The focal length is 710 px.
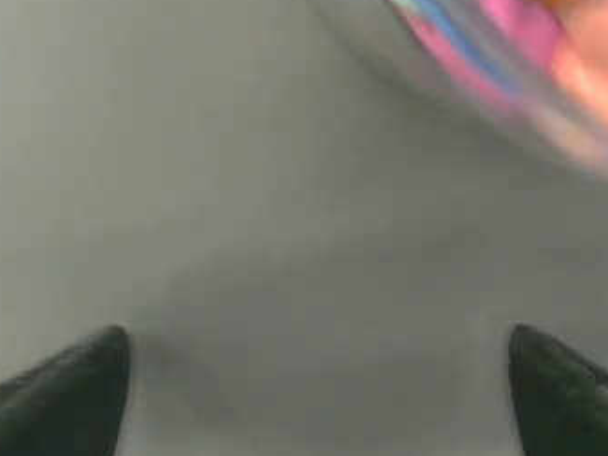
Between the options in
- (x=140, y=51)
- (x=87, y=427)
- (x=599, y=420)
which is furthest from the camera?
(x=140, y=51)

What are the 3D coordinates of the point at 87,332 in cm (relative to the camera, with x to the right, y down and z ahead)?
(-4.8, 2.3, 15.9)

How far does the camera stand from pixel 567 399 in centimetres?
10.7

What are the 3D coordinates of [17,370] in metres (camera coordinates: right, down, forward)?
(-0.064, 0.032, 0.161)

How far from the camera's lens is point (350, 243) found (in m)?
0.154

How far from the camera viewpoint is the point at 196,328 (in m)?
0.159

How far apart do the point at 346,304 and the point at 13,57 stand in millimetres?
85

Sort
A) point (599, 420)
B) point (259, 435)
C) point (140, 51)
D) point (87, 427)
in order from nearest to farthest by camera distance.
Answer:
point (599, 420) → point (87, 427) → point (140, 51) → point (259, 435)

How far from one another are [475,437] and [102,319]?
0.299ft

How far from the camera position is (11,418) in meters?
0.097

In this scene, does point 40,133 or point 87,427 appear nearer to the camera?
point 87,427

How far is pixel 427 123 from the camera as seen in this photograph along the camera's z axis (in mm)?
148

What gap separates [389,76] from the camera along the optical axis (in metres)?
0.146

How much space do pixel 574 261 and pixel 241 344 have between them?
0.077m

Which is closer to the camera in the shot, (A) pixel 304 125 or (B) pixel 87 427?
(B) pixel 87 427

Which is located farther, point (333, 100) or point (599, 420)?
point (333, 100)

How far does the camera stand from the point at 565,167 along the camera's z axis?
0.493 feet

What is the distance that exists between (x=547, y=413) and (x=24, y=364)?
0.369 feet

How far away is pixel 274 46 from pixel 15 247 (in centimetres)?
6.9

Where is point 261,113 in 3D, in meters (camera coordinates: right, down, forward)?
(-0.009, -0.023, 0.147)

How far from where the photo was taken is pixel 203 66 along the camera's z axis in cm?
14.5

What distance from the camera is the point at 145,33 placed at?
14.3 centimetres

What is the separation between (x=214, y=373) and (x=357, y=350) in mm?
33
